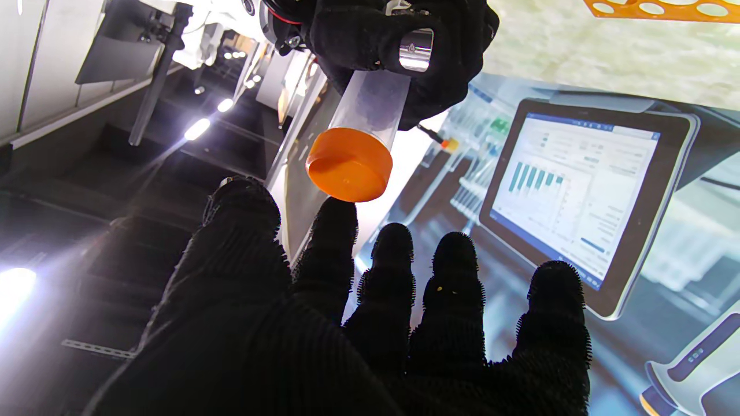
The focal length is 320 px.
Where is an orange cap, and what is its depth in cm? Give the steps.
Pixel: (348, 162)
Edge pixels: (338, 198), (360, 131)
Apparent span = sqrt((360 - 338)**2 + (198 - 131)**2) = 71 px
Physical span ~ 2.6 cm
Distance from the camera = focal length * physical span / apparent span = 320 * 2.6 / 71 = 11.7 cm
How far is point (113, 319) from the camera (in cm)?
257.3
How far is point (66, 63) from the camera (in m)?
3.177
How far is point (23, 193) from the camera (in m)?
2.990
